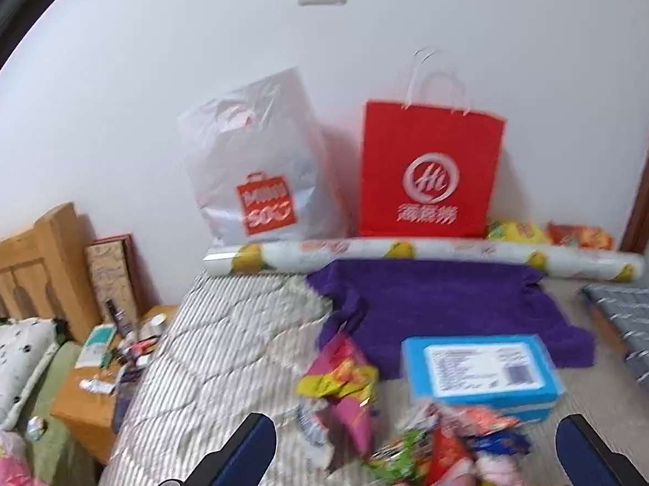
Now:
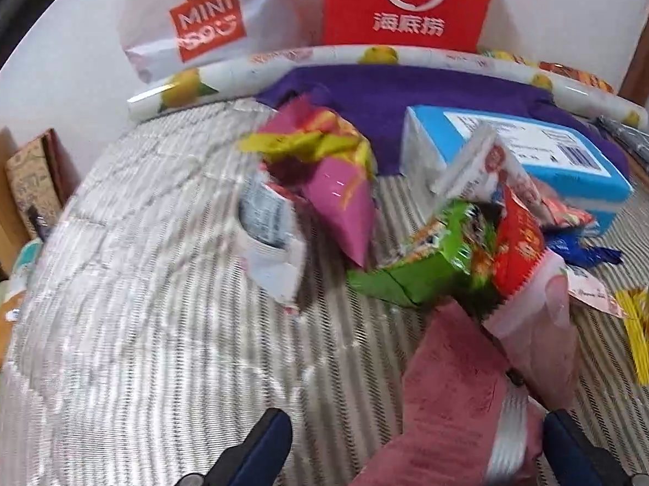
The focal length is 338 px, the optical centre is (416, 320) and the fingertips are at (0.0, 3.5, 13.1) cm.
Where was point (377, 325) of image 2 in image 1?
out of view
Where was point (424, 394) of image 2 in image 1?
out of view
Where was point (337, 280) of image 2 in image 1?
[352, 457]
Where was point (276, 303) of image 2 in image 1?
[317, 467]
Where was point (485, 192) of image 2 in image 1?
[428, 425]
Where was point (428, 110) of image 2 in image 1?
[416, 344]
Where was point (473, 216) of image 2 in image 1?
[421, 438]
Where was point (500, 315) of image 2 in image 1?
out of view
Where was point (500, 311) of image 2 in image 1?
out of view
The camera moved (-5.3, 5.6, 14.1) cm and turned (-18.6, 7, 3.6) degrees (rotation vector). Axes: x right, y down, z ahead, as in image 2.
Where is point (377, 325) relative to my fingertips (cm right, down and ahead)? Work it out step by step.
Match in image 1: out of view, so can't triangulate
Depth ≈ 16.7 cm
Right of the camera = (x − centre x) × depth / focal length = (377 − 416) × 16.7 / 338 = -1.9 cm
Down from the camera = (y − centre y) × depth / focal length = (325 − 320) × 16.7 / 338 = 0.2 cm
Offset = (right, down, depth) − fingertips = (-1.9, 0.2, 16.7) − (0.0, 3.5, 13.1) = (-1.9, -3.3, 3.6) cm
Would the fingertips close on that exact spot? no
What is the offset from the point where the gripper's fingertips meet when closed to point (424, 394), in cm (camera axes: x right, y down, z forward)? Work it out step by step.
Match in image 1: out of view, so can't triangulate
Depth ≈ 11.5 cm
Right of the camera = (x − centre x) × depth / focal length = (424 − 416) × 11.5 / 338 = 0.3 cm
Down from the camera = (y − centre y) × depth / focal length = (394 − 320) × 11.5 / 338 = 2.5 cm
Offset = (right, down, depth) − fingertips = (0.3, 2.5, 11.5) − (0.0, 3.5, 13.1) = (0.3, -1.0, -1.6) cm
Would the fingertips close on that exact spot? maybe
